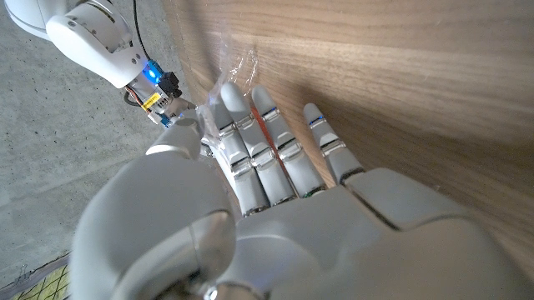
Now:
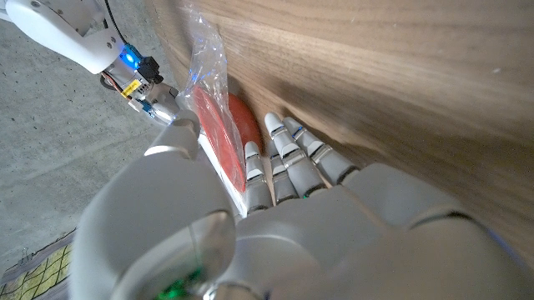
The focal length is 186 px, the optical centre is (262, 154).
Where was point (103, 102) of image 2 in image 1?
[122, 119]
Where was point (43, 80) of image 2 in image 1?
[70, 97]
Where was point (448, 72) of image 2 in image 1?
out of view
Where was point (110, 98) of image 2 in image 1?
[129, 117]
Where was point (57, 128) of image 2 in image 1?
[76, 143]
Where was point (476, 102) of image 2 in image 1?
out of view
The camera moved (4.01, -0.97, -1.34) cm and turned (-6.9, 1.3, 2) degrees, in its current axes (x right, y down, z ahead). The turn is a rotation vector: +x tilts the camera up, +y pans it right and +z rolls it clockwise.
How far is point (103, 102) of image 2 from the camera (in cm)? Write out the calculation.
Match in image 1: (122, 119)
Lens distortion: small
With the camera's turn undone = (122, 119) rotated by (6.9, -1.3, -2) degrees = (109, 100)
Parallax in x = 109 - 103 = 6 px, too small to triangulate
Depth ~ 81.0 cm
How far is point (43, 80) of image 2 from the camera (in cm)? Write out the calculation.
Match in image 1: (70, 97)
Lens distortion: small, but non-square pixels can throw off triangulation
Depth ~ 67.9 cm
